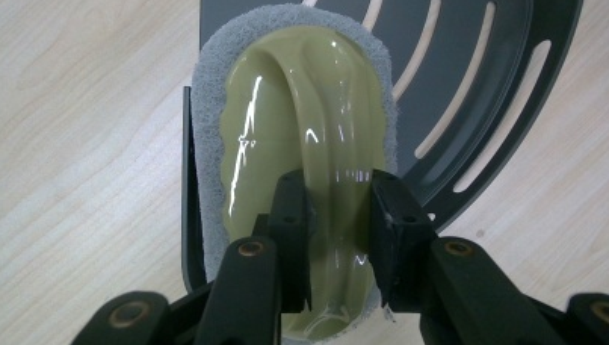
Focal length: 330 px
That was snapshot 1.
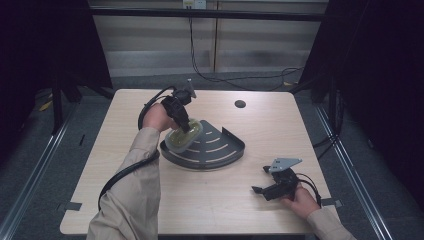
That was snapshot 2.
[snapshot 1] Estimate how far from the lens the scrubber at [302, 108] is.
approximately 9.1 centimetres
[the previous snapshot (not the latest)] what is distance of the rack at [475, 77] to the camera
approximately 22.9 centimetres
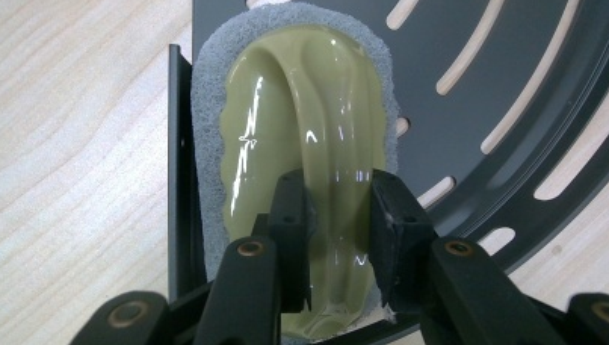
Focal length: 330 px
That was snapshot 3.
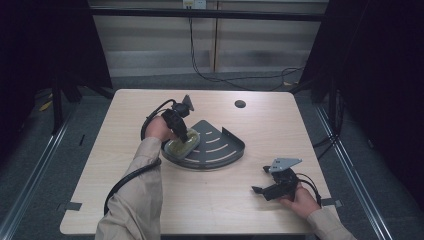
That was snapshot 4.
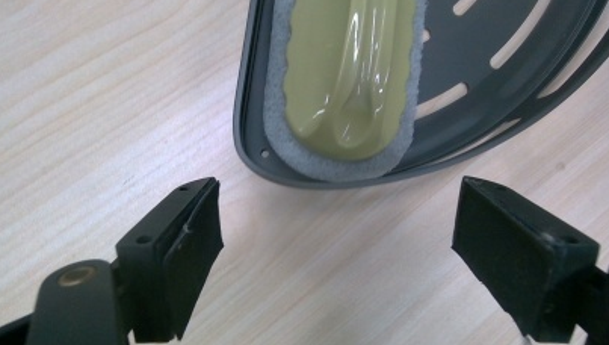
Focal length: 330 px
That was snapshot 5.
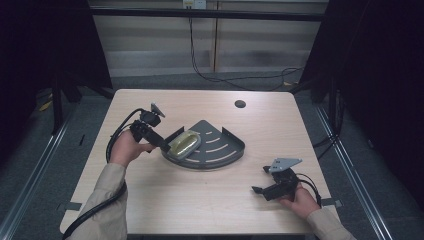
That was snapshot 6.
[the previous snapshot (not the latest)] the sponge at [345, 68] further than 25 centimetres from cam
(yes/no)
no
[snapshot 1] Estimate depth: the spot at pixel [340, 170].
approximately 9.5 centimetres
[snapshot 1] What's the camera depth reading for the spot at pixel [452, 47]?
approximately 22.4 centimetres
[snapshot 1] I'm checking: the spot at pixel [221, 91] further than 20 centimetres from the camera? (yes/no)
no
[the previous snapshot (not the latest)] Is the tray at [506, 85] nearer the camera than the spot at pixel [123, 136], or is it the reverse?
the spot at pixel [123, 136]
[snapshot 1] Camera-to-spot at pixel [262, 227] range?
approximately 8.6 centimetres
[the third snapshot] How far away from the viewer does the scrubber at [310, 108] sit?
approximately 9.1 centimetres
